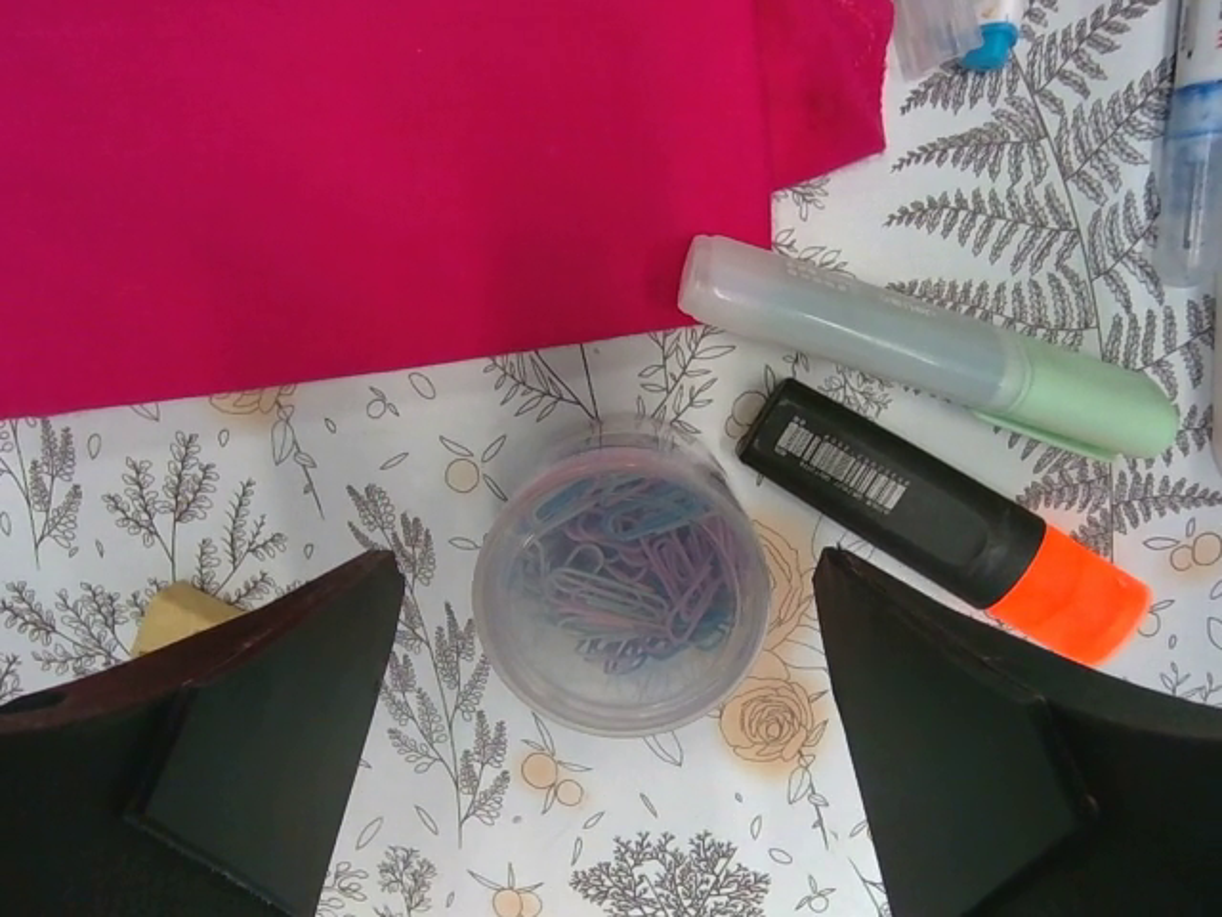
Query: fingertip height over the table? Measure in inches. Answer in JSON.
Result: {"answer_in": 2.0}
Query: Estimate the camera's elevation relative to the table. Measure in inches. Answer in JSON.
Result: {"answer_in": 7.5}
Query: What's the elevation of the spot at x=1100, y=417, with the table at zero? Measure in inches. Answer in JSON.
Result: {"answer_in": 0.9}
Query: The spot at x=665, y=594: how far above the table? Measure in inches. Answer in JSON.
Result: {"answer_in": 2.0}
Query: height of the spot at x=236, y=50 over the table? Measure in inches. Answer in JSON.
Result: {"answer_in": 0.6}
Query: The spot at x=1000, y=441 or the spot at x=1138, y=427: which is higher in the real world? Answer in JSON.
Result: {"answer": "spot at x=1138, y=427"}
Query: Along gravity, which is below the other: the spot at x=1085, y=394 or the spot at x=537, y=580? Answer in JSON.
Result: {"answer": "spot at x=1085, y=394"}
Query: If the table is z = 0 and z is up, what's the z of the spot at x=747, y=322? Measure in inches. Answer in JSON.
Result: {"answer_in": 1.1}
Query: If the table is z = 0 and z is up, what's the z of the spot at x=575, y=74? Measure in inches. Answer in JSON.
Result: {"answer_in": 0.6}
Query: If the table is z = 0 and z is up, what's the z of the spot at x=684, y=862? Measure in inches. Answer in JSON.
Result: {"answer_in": 0.0}
